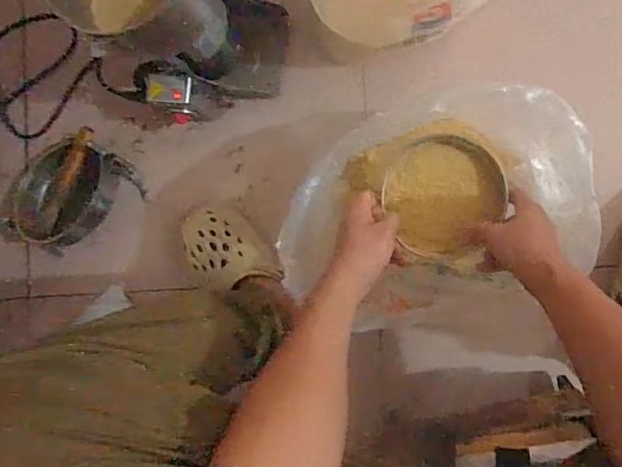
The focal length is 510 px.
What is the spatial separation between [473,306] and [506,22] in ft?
1.683

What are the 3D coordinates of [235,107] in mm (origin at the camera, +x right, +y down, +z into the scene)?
(-115, -197, 802)

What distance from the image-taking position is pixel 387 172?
1.905 feet

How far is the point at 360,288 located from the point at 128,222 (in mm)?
489

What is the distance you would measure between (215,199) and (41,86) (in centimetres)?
41.0

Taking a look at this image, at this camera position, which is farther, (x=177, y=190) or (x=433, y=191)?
(x=177, y=190)

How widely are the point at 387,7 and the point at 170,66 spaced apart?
309 mm

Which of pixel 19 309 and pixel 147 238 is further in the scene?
pixel 147 238

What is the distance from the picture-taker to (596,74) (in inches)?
32.25

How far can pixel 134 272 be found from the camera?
84.2 centimetres

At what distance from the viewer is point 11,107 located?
926 mm

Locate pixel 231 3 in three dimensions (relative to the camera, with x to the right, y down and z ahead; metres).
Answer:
(-0.115, -0.338, 0.754)

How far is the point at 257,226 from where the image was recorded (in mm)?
775

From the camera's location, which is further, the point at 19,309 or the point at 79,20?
the point at 19,309

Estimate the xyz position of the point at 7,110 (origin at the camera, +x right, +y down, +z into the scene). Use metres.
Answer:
(-0.512, -0.211, 0.923)

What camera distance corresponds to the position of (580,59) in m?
0.827

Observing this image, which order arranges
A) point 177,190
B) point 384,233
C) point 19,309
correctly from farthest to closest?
point 177,190 → point 19,309 → point 384,233

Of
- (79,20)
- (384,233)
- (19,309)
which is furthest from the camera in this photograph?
(19,309)

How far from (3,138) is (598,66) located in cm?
102.5

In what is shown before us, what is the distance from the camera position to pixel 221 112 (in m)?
0.794

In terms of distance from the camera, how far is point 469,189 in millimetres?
584

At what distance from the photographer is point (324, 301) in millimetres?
481

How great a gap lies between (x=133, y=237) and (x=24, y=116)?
31.0 centimetres
